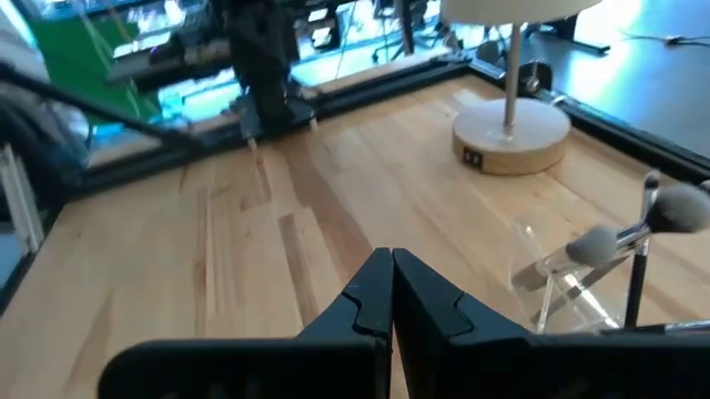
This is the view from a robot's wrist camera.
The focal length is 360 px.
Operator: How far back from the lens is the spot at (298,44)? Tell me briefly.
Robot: The camera is separated from the spot at (298,44) by 419 mm.
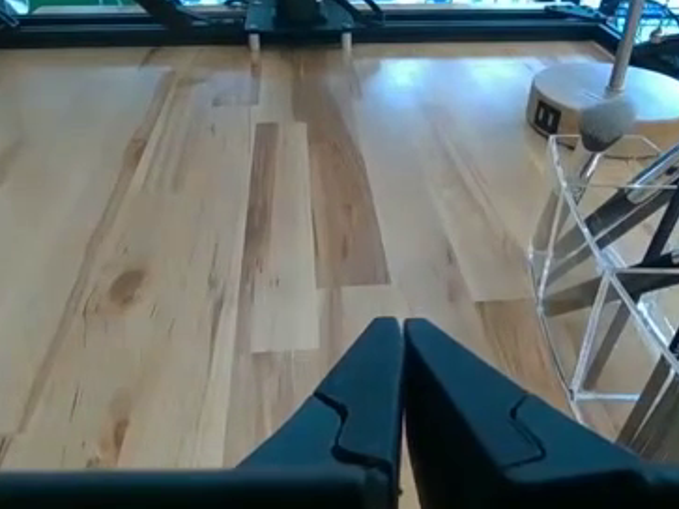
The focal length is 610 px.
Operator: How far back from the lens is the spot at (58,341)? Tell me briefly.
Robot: The camera is separated from the spot at (58,341) by 317 mm.
